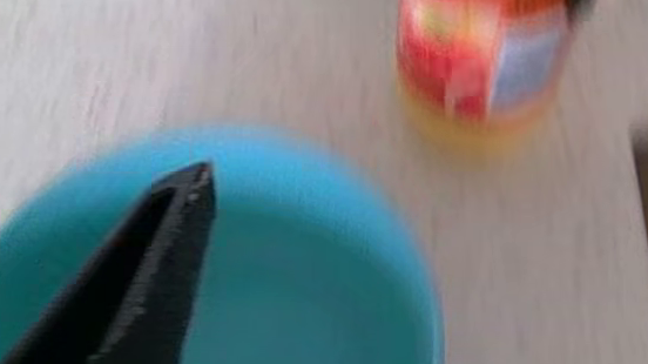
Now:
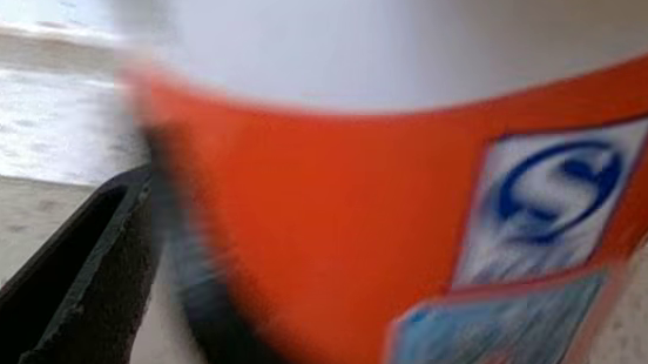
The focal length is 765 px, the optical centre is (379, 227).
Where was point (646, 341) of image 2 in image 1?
[637, 26]
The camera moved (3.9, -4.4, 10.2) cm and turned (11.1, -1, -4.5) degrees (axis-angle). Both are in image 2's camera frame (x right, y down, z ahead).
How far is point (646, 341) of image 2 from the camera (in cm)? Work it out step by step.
Same point in image 1: (637, 26)
Lens distortion: small
With the camera's turn undone = (637, 26) rotated by (-11.1, 1, 4.5) degrees = (653, 198)
Parallax in y = 198 − 341 = -143 px
Pixels from centre = 198 − 227 = -29 px
Depth = (focal length × move down − pixels from centre × move ahead) / parallax = (765 × (-4.4) − (-29) × 10.2) / (-143) = (-3366 − (-295.8)) / (-143) = -3070.2 / (-143) = 21.5 cm
